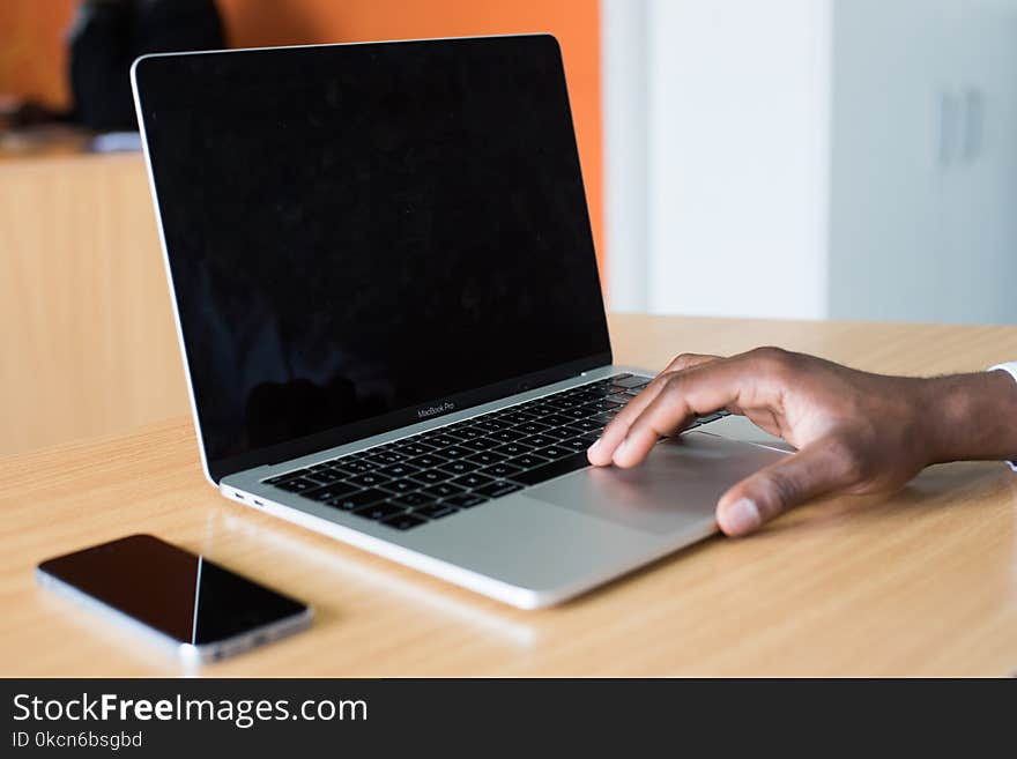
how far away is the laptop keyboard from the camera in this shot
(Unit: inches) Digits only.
39.3
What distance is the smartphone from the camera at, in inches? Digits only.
33.5
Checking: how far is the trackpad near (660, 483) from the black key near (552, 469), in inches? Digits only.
2.2
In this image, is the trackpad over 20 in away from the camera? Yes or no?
Yes
